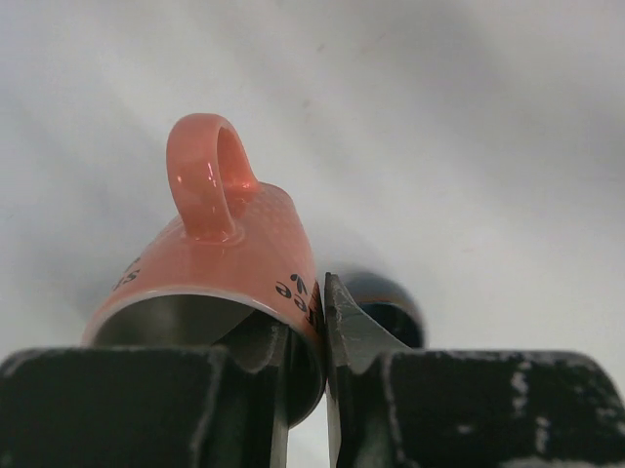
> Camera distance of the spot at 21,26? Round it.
approx. 0.32 metres
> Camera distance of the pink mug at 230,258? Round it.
approx. 0.10 metres
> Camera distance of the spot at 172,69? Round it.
approx. 0.32 metres
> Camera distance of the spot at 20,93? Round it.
approx. 0.33 metres
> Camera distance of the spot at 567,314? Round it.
approx. 0.35 metres
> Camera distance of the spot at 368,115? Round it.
approx. 0.32 metres
